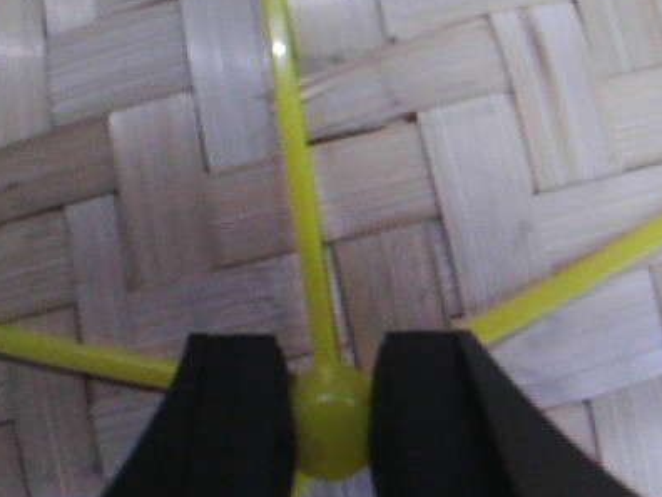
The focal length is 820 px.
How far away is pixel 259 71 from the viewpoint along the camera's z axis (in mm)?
139

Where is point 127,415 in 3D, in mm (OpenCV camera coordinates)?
(-33, 27, 136)

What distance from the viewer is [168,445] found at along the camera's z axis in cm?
9.1

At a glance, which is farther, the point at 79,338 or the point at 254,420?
the point at 79,338

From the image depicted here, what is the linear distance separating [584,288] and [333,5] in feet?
0.208

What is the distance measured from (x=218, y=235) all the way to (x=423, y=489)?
6.3cm

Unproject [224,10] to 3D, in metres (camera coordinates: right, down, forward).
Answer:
(-0.019, -0.042, 0.142)

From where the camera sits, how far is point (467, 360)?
0.344 ft

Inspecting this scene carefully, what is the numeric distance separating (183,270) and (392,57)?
1.98 inches

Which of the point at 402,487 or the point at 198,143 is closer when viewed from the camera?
the point at 402,487

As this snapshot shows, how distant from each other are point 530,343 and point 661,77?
5.2 cm

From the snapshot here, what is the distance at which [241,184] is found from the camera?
13.8 centimetres

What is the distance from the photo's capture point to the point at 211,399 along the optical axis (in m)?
0.098

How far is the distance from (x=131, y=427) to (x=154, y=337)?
0.047ft

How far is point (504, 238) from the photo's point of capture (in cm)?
13.5

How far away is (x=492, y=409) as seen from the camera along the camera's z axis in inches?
3.71

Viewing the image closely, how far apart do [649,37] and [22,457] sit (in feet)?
0.418

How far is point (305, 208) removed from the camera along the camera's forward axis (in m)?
0.136

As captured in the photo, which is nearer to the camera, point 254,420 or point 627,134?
point 254,420

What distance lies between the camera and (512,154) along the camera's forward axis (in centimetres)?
13.7

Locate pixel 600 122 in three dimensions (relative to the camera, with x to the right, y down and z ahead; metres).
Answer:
(0.046, -0.021, 0.139)
